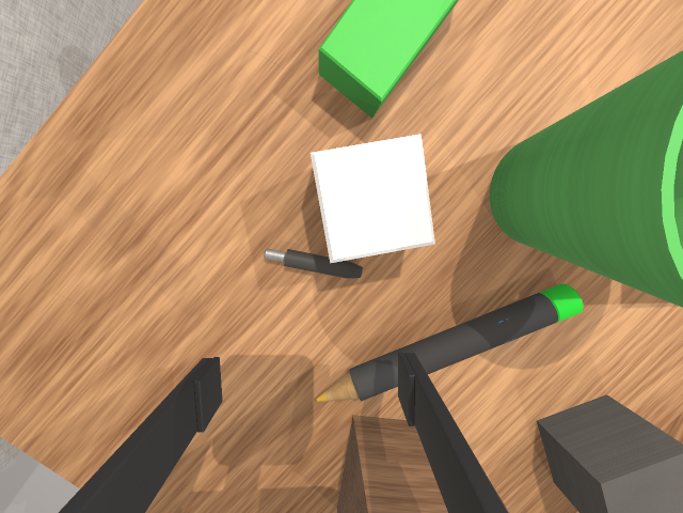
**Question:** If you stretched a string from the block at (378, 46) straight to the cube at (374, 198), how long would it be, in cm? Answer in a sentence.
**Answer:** The distance separating the block at (378, 46) and the cube at (374, 198) is roughly 6.4cm.

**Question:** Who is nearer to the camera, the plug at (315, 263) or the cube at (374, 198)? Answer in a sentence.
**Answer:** Of the plug at (315, 263) and the cube at (374, 198), nearest the camera position is the cube.

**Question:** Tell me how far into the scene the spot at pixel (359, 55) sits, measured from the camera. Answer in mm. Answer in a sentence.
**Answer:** The range from the camera to the spot at pixel (359, 55) is 134mm.

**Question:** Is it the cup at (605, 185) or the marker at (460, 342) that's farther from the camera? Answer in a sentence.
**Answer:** Between the marker at (460, 342) and the cup at (605, 185), the one that lies farther from the camera is the marker.

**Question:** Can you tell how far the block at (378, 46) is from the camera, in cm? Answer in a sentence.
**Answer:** Looking through the camera, the block at (378, 46) is about 13.4cm away.

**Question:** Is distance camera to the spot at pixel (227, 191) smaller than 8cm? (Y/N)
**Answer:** N

